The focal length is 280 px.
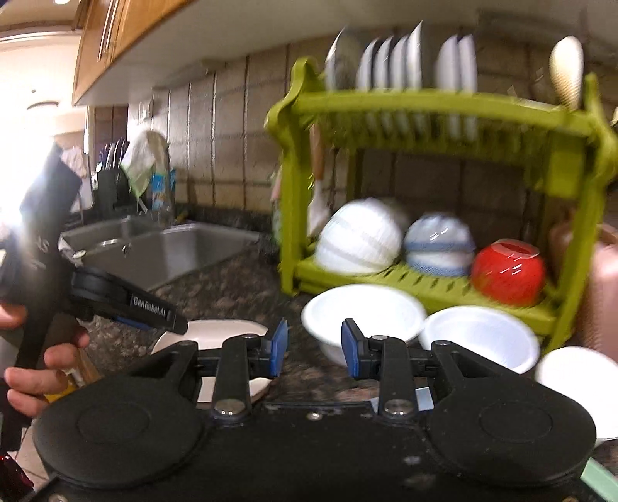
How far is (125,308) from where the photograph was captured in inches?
6.06

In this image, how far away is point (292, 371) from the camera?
0.297 meters

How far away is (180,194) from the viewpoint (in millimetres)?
1043

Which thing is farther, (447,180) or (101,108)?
(101,108)

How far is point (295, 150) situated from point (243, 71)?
56.9 cm

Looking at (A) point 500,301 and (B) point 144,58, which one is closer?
(A) point 500,301

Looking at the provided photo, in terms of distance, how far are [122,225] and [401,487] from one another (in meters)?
1.311

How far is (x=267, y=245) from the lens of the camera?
0.618 metres

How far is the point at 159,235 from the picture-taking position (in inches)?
33.78

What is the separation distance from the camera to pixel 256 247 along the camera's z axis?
69.6 centimetres

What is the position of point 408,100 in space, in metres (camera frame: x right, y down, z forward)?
(0.109, -0.182, 0.299)

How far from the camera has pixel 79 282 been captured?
13.0 cm

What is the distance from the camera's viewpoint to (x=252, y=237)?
782mm

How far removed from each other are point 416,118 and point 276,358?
0.375m

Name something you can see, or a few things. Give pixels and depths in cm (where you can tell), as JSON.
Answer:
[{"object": "green dish rack", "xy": [425, 112]}, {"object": "white bowl", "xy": [363, 313], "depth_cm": 35.3}]

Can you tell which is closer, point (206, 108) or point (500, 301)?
point (500, 301)

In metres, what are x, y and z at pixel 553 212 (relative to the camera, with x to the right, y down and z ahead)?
(0.454, -0.077, 0.411)

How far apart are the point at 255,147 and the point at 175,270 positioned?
1.607ft
